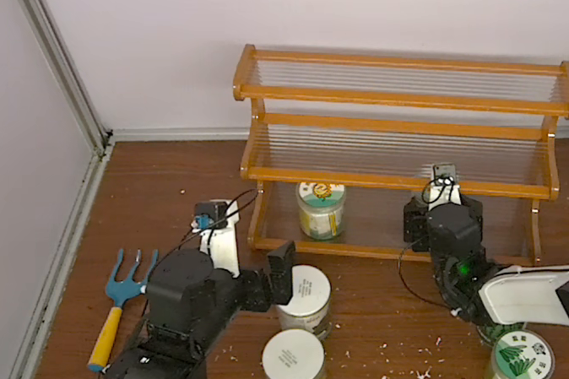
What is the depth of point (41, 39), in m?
1.052
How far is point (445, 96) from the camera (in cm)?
89.4
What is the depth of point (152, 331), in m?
0.628
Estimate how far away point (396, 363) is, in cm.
92.7
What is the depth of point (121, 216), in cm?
113.6
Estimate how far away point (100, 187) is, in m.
1.175
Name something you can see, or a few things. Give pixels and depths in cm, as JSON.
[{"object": "tall white tin can", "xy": [293, 360], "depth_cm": 82.6}, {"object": "wooden three-tier shelf", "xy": [377, 129], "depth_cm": 97.8}]
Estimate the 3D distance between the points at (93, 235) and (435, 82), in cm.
66.8
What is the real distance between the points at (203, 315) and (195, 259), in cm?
5.9
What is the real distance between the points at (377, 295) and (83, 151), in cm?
69.0
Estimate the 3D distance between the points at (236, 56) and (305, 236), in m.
0.328
